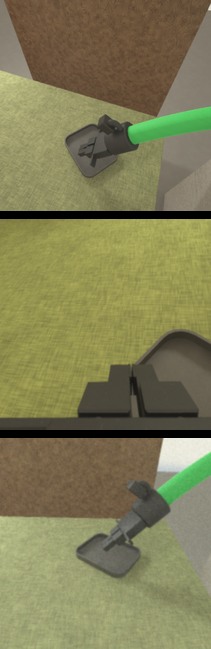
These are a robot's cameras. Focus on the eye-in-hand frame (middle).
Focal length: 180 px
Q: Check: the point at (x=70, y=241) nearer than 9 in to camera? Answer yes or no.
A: No.
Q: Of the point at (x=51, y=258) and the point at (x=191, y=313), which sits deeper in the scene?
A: The point at (x=51, y=258).
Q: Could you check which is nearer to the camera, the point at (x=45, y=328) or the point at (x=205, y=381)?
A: The point at (x=205, y=381).
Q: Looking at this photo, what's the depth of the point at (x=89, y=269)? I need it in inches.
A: 14.4 in.
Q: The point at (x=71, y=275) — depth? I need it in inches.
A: 14.3 in.
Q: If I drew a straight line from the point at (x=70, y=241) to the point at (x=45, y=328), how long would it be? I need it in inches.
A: 10.5 in.
